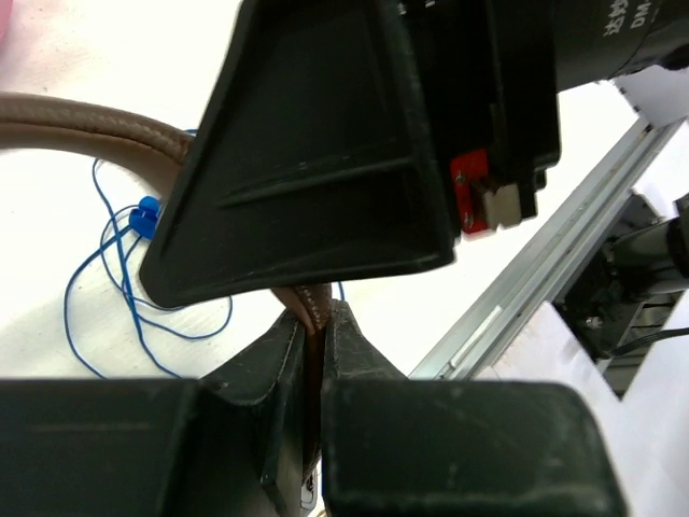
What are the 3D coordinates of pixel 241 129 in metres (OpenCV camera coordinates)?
(-0.020, -0.028, 0.090)

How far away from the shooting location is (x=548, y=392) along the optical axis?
34 millimetres

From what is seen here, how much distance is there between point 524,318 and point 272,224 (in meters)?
0.313

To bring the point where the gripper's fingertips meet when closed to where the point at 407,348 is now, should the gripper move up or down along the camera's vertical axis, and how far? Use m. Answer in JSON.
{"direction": "down", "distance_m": 0.045}

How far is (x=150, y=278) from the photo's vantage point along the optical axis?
11.0 cm

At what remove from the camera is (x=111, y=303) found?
24.1cm

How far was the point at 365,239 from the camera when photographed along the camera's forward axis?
9.5 cm

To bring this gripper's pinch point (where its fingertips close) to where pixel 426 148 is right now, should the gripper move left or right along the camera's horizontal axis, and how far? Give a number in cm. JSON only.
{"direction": "right", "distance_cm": 2.2}

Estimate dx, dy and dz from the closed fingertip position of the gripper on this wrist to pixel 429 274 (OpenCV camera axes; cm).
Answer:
(7.8, -0.8, 18.1)

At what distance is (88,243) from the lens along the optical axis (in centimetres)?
24.5

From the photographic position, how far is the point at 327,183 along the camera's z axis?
9.0 centimetres

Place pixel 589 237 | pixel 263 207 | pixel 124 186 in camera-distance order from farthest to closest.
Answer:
pixel 589 237 > pixel 124 186 > pixel 263 207

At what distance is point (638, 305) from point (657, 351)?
52mm

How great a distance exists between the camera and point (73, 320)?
0.231 metres

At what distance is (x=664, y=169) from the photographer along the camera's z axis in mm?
502

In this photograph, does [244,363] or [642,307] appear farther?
[642,307]

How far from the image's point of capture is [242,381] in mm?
78

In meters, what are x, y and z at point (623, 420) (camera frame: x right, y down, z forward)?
(0.253, 0.139, 0.368)

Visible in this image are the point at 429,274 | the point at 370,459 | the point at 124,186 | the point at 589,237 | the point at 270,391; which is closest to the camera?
the point at 370,459

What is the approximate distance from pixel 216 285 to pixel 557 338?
33.9 cm

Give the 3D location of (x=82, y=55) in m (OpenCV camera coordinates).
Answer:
(-0.167, -0.136, 0.274)

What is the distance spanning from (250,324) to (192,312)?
3.6 centimetres

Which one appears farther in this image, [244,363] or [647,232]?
[647,232]

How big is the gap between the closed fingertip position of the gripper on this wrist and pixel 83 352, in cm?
15.8

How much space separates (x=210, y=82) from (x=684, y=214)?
37.8cm

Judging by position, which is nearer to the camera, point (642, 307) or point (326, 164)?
point (326, 164)

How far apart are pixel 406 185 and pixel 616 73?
56 mm
